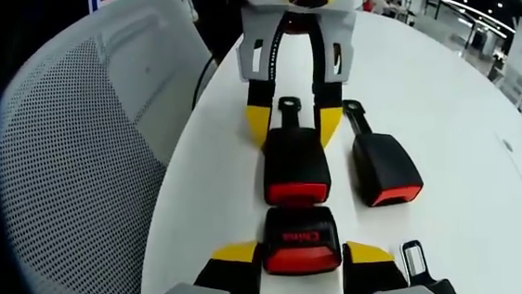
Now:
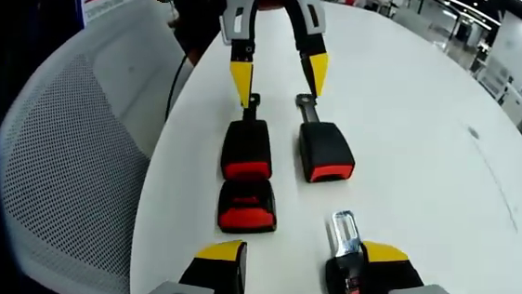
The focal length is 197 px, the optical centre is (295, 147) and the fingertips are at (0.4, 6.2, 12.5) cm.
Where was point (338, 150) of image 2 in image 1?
[404, 168]
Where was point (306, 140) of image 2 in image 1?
[366, 156]
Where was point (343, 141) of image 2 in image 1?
[407, 158]
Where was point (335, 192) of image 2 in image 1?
[399, 217]
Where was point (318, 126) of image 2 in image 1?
[375, 139]
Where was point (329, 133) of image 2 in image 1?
[390, 148]
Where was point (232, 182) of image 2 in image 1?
[280, 209]
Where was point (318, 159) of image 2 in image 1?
[385, 180]
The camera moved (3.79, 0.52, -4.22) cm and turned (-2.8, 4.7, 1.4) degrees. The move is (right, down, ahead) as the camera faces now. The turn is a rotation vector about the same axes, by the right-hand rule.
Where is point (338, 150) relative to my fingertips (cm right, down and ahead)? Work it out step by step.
Same point in image 1: (404, 168)
Lens distortion: too large to triangulate
Depth by eye ≈ 20.3 cm
Right of the camera = (x − centre x) × depth / focal length = (338 − 295) × 20.3 / 197 = 4.4 cm
Down from the camera = (y − centre y) × depth / focal length = (150 − 147) × 20.3 / 197 = 0.3 cm
Offset = (right, down, depth) − fingertips = (4.4, 0.3, 20.3) − (0.4, 6.2, 12.5) = (4.0, -5.9, 7.8) cm
Between the fingers? no
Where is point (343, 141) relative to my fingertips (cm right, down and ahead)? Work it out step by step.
Same point in image 1: (407, 158)
Lens distortion: too large to triangulate
Depth by eye ≈ 21.2 cm
Right of the camera = (x − centre x) × depth / focal length = (343 − 295) × 21.2 / 197 = 5.2 cm
Down from the camera = (y − centre y) × depth / focal length = (141 − 147) × 21.2 / 197 = -0.6 cm
Offset = (right, down, depth) − fingertips = (5.2, -0.6, 21.2) − (0.4, 6.2, 12.5) = (4.8, -6.8, 8.7) cm
Between the fingers? no
